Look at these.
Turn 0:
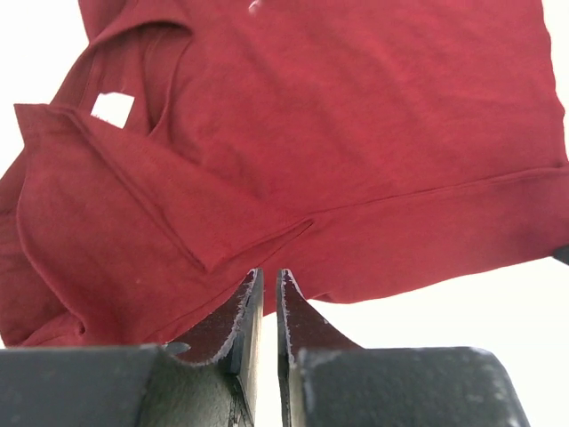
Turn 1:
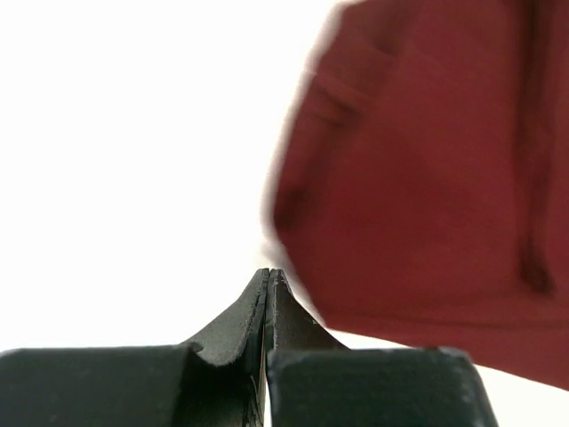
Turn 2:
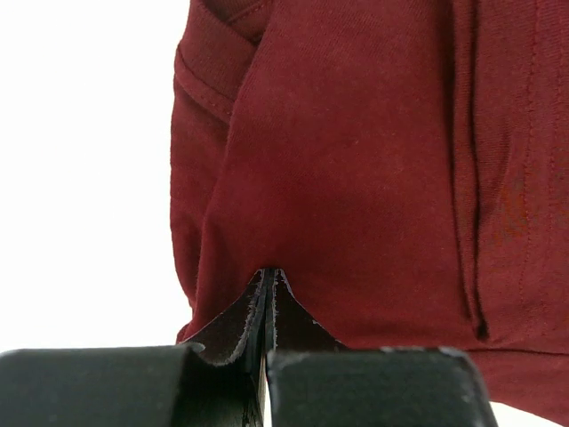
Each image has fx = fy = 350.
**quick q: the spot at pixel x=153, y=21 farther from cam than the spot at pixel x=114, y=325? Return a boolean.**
false

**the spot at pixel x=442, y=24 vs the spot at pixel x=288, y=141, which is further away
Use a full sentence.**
Of the pair the spot at pixel x=442, y=24 and the spot at pixel x=288, y=141, the one farther out is the spot at pixel x=288, y=141.

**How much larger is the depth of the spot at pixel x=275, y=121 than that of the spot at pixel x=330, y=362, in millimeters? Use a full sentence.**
Along the optical axis, the spot at pixel x=275, y=121 is offset behind the spot at pixel x=330, y=362 by 75 millimeters.

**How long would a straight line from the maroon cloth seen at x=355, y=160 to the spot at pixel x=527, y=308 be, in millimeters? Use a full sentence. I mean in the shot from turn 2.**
The real-world distance between the maroon cloth seen at x=355, y=160 and the spot at pixel x=527, y=308 is approximately 86 millimeters.

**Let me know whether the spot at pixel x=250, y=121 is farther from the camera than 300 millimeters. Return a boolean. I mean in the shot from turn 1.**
false

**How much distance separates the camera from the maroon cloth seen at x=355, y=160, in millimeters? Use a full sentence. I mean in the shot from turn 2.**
The maroon cloth seen at x=355, y=160 is at a depth of 110 millimeters.

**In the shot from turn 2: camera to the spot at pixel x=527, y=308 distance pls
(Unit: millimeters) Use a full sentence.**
The camera sees the spot at pixel x=527, y=308 at a depth of 126 millimeters.

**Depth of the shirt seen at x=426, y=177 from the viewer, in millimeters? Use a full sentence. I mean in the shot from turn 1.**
Seen from the camera, the shirt seen at x=426, y=177 lies at a depth of 156 millimeters.

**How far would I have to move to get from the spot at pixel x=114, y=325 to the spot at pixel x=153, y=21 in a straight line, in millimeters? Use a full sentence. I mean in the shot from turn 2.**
The estimated distance from the spot at pixel x=153, y=21 to the spot at pixel x=114, y=325 is 146 millimeters.

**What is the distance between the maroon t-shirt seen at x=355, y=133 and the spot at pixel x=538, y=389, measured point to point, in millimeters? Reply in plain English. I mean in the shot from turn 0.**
Straight-line distance, the maroon t-shirt seen at x=355, y=133 to the spot at pixel x=538, y=389: 346 millimeters.

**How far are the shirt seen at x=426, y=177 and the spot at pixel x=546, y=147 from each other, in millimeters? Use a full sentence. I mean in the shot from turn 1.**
The segment joining the shirt seen at x=426, y=177 and the spot at pixel x=546, y=147 has a length of 58 millimeters.

